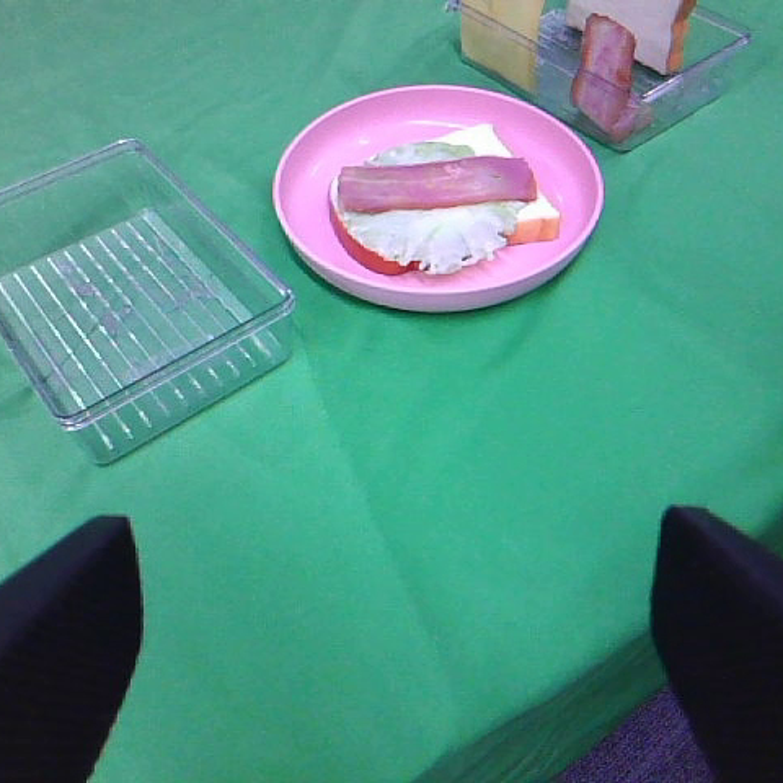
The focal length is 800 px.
What distance separates the bacon strip at pixel (485,178) from the camera?
514 mm.

How far is the plate from where the picture was taken?
575 mm.

real length of the bacon strip at pixel (485,178)?
126 mm.

